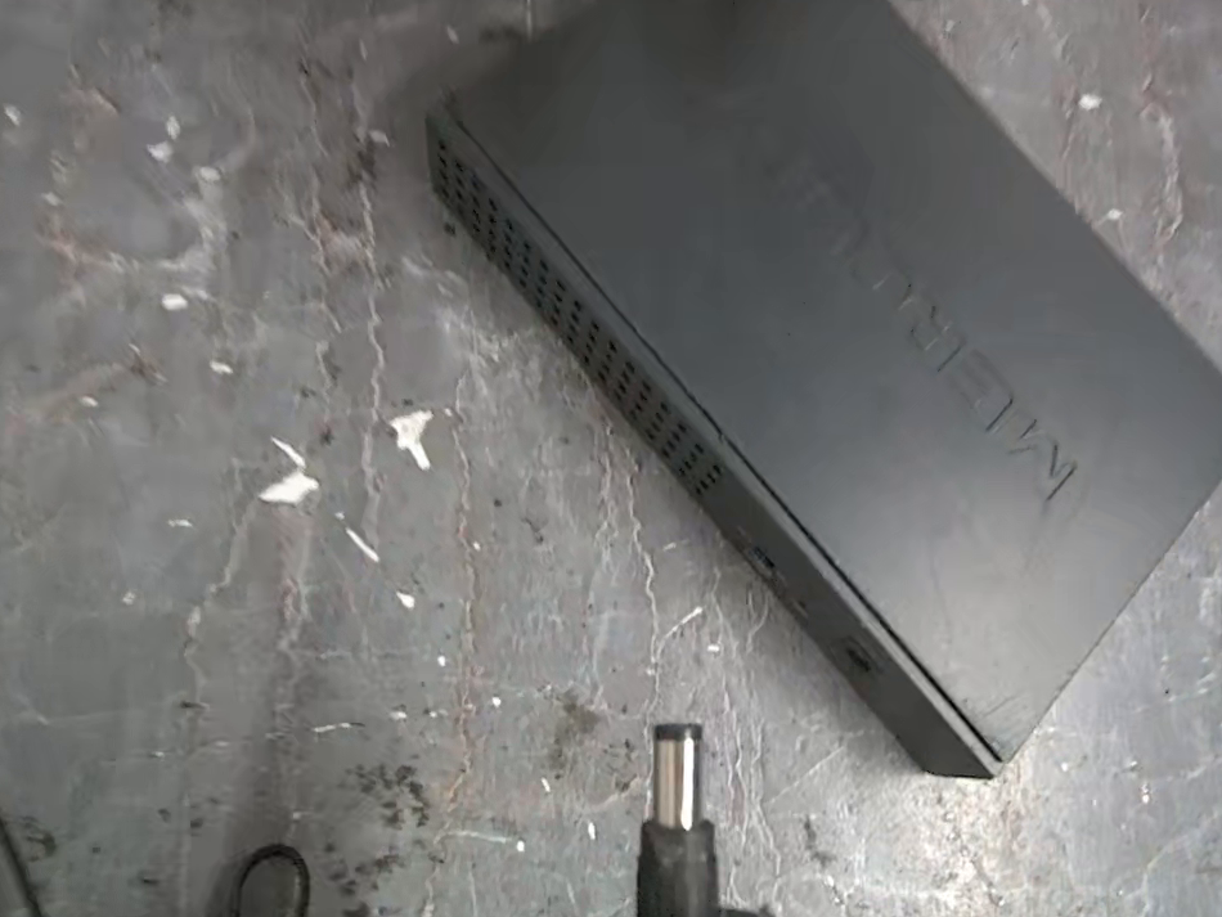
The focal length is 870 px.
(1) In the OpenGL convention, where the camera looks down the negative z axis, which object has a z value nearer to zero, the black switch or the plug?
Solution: the plug
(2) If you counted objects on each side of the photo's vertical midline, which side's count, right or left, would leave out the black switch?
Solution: left
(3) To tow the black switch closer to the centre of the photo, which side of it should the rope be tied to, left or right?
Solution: left
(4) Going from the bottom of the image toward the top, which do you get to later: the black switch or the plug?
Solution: the black switch
